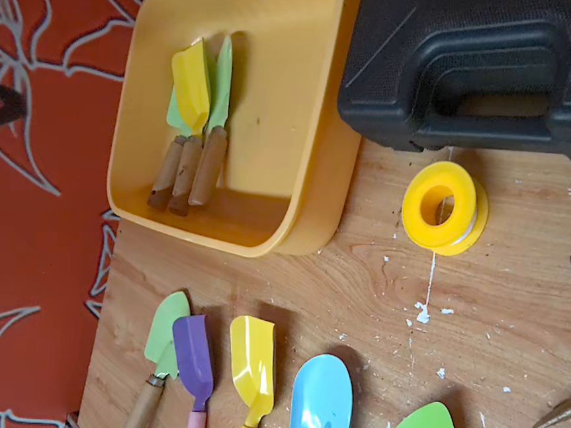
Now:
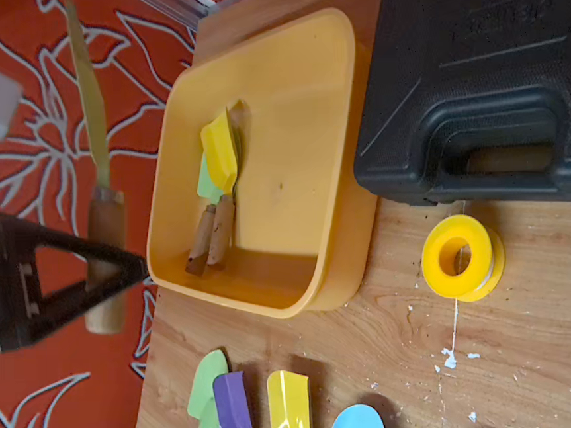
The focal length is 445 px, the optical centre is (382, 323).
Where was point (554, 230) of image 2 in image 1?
[542, 186]
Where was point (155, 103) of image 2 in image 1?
[124, 19]
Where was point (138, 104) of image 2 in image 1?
[106, 17]
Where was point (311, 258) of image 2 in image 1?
[285, 198]
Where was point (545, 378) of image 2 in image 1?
[518, 338]
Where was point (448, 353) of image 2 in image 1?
[422, 307]
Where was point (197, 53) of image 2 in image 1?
out of view
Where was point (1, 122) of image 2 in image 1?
moved
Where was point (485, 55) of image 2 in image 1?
out of view
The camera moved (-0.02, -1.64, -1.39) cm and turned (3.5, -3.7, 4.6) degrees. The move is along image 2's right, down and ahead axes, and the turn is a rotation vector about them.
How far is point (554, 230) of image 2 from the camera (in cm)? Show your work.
Same point in image 1: (542, 186)
Lens distortion: small, but non-square pixels can throw off triangulation
Depth by eye ≈ 31.0 cm
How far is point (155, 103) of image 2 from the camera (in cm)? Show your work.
Same point in image 1: (124, 19)
Lens distortion: small, but non-square pixels can throw off triangulation
Depth by eye ≈ 72.0 cm
